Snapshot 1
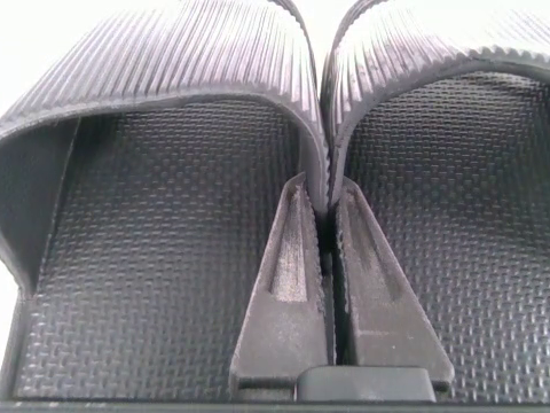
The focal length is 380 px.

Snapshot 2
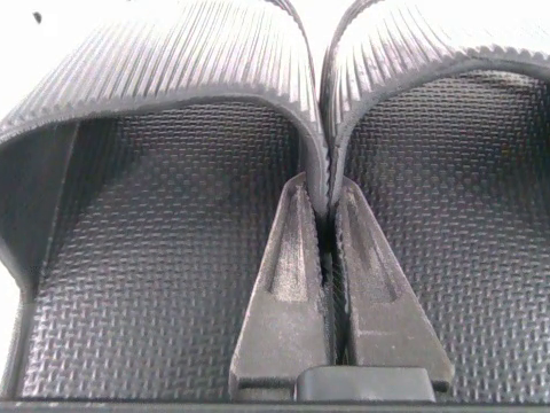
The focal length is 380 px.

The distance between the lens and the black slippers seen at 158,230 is 14 centimetres.
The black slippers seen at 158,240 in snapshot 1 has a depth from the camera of 14 centimetres.
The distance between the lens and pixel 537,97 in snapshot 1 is 14 centimetres.
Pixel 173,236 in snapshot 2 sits 14 centimetres from the camera.
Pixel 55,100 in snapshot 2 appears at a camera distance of 10 centimetres.
